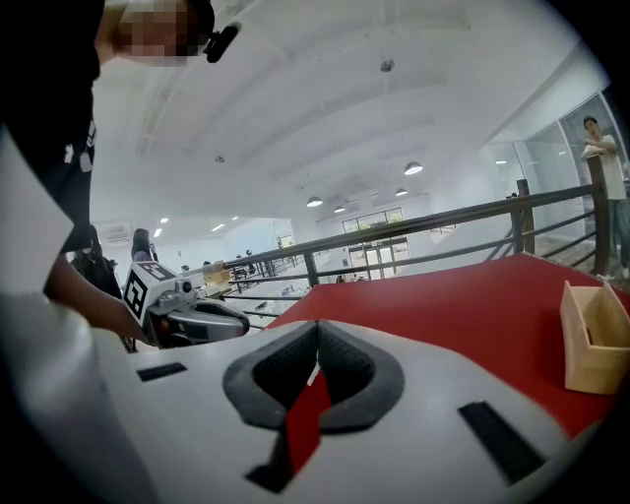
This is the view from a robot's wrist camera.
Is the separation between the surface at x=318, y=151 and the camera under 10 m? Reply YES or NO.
YES.
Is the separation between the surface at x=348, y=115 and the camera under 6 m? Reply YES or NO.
YES.
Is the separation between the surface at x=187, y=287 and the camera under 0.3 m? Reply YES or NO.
YES.
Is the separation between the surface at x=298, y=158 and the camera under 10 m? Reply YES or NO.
YES.
